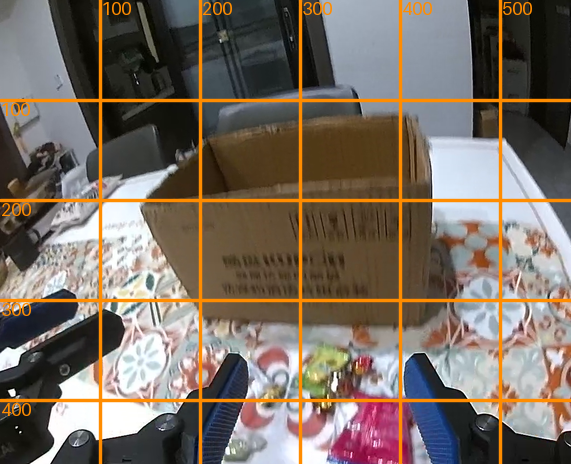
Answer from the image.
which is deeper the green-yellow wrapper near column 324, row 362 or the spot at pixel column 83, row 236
The spot at pixel column 83, row 236.
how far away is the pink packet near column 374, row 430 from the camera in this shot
17.9 cm.
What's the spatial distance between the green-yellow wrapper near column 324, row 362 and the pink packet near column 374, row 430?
8.3 cm.
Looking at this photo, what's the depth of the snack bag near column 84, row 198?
75.7 cm.
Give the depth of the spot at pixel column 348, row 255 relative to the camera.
22.9 cm.
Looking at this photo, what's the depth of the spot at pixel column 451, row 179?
45.8 cm.
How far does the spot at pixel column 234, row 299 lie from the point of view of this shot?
30.3 cm.
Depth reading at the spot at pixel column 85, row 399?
29.2 cm.
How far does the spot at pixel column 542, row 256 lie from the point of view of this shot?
28.4 cm.
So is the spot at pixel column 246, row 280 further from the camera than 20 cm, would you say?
Yep.
